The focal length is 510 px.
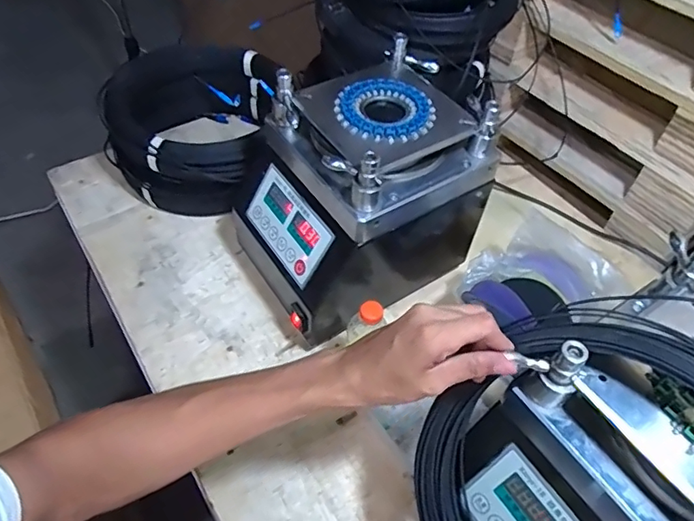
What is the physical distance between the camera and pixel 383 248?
77.3 centimetres

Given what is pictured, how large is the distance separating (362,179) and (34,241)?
1.749m

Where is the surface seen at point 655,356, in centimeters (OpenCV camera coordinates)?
(22.4, 6.9, 37.2)

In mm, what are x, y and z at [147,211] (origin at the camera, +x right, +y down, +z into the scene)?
(-334, -81, 852)

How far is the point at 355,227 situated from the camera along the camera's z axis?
0.559 meters

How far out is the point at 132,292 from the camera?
2.502 feet

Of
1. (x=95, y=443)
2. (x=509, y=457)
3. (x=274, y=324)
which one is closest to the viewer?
(x=95, y=443)

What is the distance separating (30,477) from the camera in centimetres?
36.9

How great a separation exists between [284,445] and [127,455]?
0.261m

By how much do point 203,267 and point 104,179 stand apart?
28.0 centimetres

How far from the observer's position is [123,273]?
0.782 m

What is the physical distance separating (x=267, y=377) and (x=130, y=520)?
0.870 meters

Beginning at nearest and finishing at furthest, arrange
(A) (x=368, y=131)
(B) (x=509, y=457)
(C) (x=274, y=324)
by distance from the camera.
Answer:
(B) (x=509, y=457)
(A) (x=368, y=131)
(C) (x=274, y=324)

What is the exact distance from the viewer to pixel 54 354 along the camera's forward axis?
5.090 feet

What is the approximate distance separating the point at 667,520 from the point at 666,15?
90.5 cm

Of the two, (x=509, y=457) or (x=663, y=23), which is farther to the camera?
(x=663, y=23)

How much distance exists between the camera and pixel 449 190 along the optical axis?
614 millimetres

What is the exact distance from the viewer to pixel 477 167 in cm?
62.5

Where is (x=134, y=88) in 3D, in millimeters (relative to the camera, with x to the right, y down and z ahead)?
(-375, -303, 900)

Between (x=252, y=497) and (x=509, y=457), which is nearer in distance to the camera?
(x=509, y=457)

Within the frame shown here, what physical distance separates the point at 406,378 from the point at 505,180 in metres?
0.640

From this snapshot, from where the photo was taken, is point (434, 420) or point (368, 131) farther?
point (368, 131)

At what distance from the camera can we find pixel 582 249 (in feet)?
2.117
